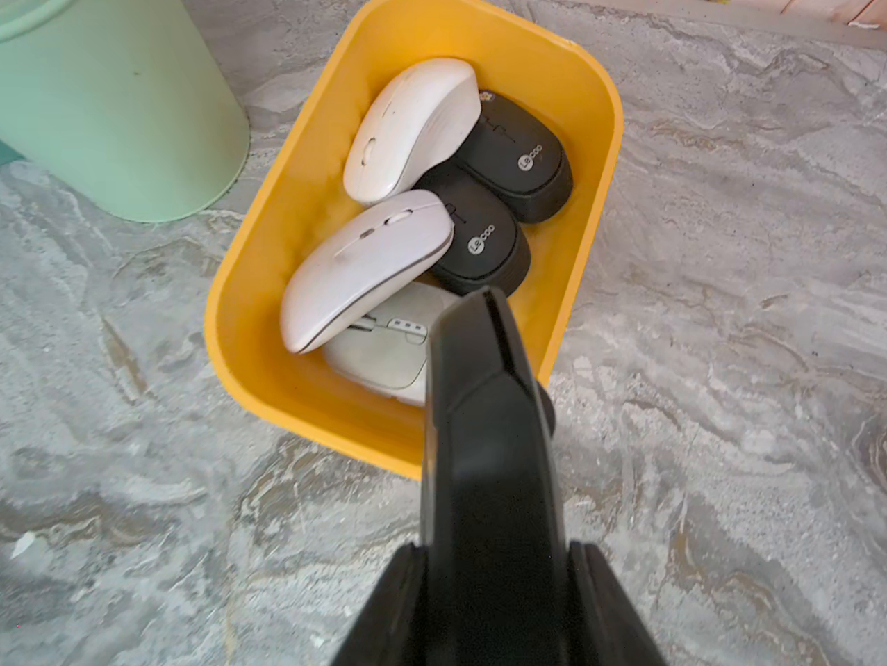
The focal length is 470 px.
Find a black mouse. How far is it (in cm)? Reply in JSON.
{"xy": [511, 153], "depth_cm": 29.3}
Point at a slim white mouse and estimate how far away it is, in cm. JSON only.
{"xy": [424, 112], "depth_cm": 27.0}
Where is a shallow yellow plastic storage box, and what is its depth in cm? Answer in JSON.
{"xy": [419, 23], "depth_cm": 28.6}
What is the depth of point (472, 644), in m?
0.069
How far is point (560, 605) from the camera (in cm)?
7.2
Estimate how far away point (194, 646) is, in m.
0.239
